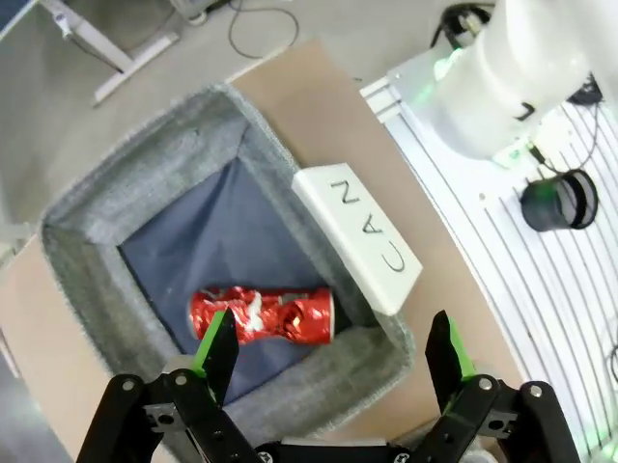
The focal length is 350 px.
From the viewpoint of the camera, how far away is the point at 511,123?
13.07 inches

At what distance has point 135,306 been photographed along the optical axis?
0.33m

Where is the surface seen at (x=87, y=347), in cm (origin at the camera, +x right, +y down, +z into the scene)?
(-27.3, 13.7, 35.6)

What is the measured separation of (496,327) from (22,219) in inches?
75.97

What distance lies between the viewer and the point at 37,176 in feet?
4.37

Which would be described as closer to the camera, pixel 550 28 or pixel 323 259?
pixel 550 28

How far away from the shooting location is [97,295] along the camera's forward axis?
291 mm

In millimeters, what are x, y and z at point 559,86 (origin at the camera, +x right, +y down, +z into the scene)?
(233, -140, 245)

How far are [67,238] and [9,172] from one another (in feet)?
5.79

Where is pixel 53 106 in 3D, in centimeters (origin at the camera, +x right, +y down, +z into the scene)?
(-127.7, -65.2, 133.5)

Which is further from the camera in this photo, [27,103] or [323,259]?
[27,103]

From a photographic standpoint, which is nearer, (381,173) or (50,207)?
(50,207)

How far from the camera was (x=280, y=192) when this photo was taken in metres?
0.33

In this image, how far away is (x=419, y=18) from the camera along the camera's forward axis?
121.3 centimetres

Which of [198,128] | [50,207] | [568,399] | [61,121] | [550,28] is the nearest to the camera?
[550,28]

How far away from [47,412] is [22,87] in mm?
1929

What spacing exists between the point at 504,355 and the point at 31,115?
2.10 meters

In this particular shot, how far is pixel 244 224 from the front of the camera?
33.9cm

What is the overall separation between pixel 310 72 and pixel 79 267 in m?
0.31

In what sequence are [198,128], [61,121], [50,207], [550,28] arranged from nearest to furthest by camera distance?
1. [550,28]
2. [50,207]
3. [198,128]
4. [61,121]

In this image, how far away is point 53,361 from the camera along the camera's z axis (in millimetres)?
361

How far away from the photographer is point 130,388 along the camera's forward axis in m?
0.09

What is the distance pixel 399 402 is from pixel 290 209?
22.7 cm
